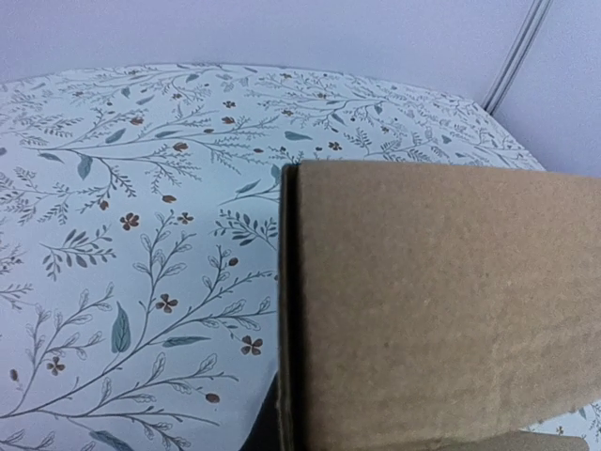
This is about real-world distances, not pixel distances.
Prompt: Can you measure the point at (70, 337) to the point at (149, 78)?
Response: 36.6 cm

Prompt: Tell me the distance from the viewpoint to the point at (149, 78).
Response: 39.0 cm

Prompt: which one closer to camera, the point at (315, 86) or the point at (317, 342)?
Response: the point at (317, 342)

Prompt: The point at (106, 418) and the point at (106, 330): how much farther off is the second one?
Response: 3.5 cm

Prompt: Work out how far the point at (246, 394) is from the camera's viewpoint.
Response: 16.8 cm

Prompt: What depth does the camera see the point at (70, 337) at?
Response: 15.9 cm

